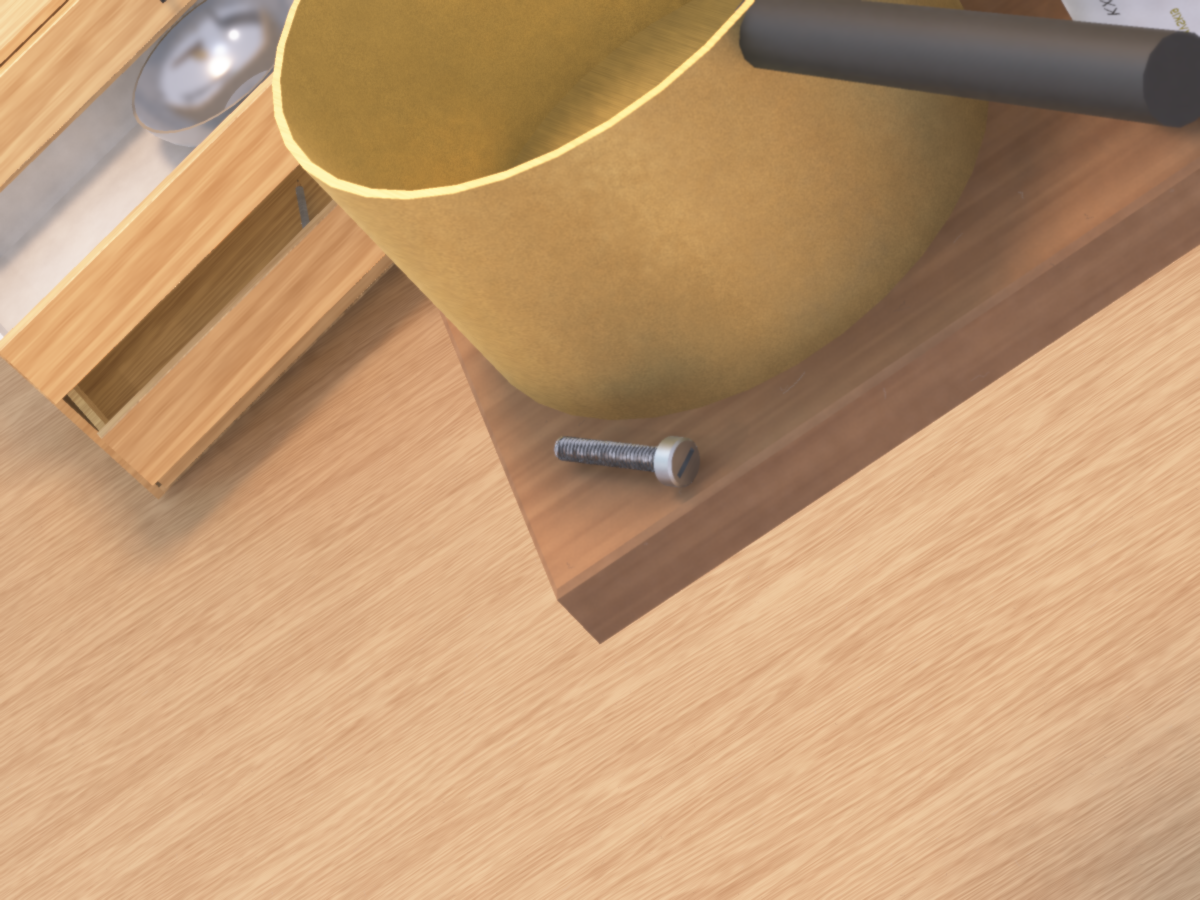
1. Work out how far point x=536, y=370 is from the bolt @ x=661, y=459. Roughly is fine. Answer in a sentence.
A string stretched from point x=536, y=370 to the bolt @ x=661, y=459 would measure 60 mm.
2. Note to self: check how much farther point x=919, y=353 is from the camera than point x=938, y=82. Roughly is fine. Answer in a sentence.
The front-to-back separation from point x=938, y=82 back to point x=919, y=353 is 126 mm.
3. What depth would a depth sensor at the camera report for point x=555, y=364? Roughly is fine. Answer in a sentence.
Point x=555, y=364 sits 821 mm from the camera.
4. Determine whether point x=651, y=659 is positioned farther from the camera than point x=654, y=90.
yes
5. Say the depth of the bolt @ x=661, y=459. Roughly is fine. Answer in a sentence.
The bolt @ x=661, y=459 lies at roughly 796 mm from the camera.
